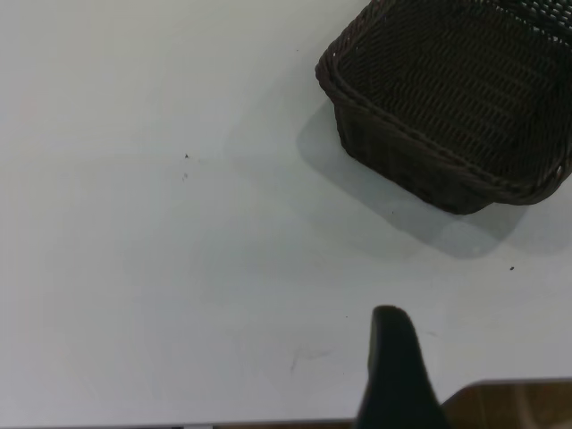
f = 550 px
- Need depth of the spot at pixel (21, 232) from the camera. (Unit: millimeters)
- 462 mm
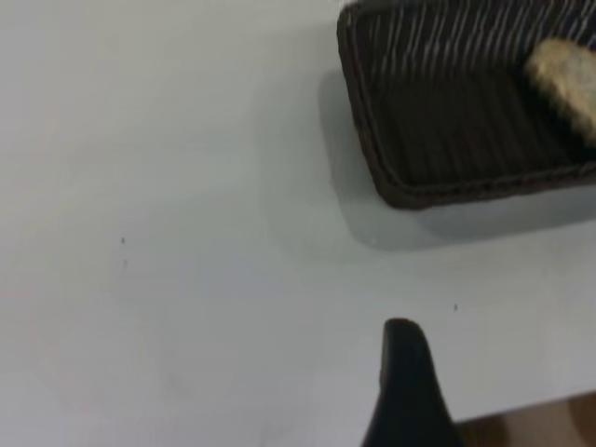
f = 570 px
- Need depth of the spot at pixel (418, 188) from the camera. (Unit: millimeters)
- 426 mm
